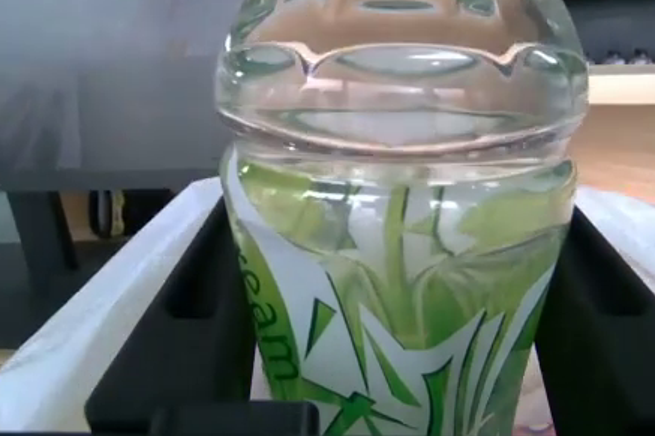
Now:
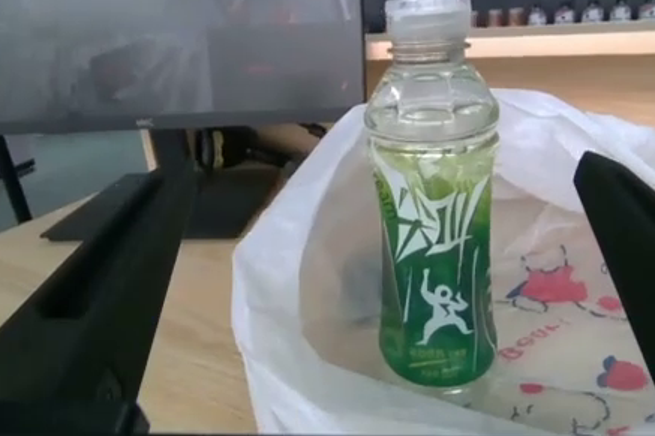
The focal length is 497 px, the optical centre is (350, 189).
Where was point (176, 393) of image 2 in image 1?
out of view
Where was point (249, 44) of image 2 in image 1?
[131, 82]
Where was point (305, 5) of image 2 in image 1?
[205, 33]
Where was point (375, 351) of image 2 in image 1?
out of view
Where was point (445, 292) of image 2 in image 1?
out of view
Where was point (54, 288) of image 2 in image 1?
on the gripper
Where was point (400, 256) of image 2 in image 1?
out of view
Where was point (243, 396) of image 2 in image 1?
out of view
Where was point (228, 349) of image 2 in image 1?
out of view
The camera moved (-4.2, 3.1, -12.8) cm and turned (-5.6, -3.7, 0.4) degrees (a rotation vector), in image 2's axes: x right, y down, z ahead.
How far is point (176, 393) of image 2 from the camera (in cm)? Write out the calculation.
Match in image 1: out of view, so can't triangulate
Depth by eye ≈ 31.8 cm
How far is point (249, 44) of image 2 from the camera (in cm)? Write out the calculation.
Match in image 1: (131, 82)
Lens distortion: small
Without the rotation = (131, 82) rotated by (5.6, 3.7, -0.4) degrees = (162, 35)
Parallax in x = 162 − 249 = -87 px
Pixels from centre = 162 − 350 = -188 px
Depth = (focal length × move right − pixels from centre × move ahead) / parallax = (497 × (-4.2) − (-188) × (-12.8)) / (-87) = (-2087.4 − 2406.4) / (-87) = -4493.8 / (-87) = 51.7 cm
